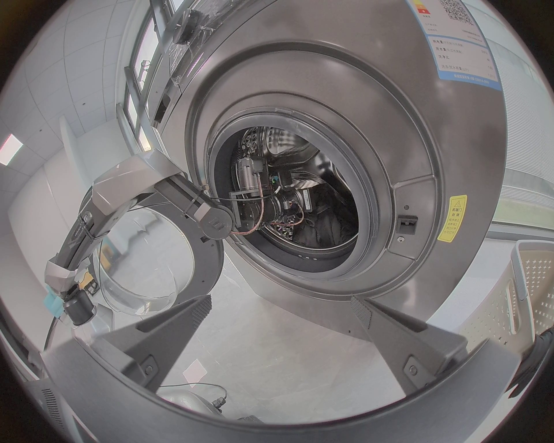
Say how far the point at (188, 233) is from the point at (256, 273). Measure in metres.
0.232 m.

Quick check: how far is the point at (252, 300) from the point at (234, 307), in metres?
0.096 m.

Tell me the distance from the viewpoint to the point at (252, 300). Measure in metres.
0.647 m.

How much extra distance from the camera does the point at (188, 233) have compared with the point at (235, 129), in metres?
0.160 m.

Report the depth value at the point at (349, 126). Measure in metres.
0.116 m.

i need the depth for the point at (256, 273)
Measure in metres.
0.452 m.

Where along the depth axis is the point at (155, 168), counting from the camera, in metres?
0.176 m.

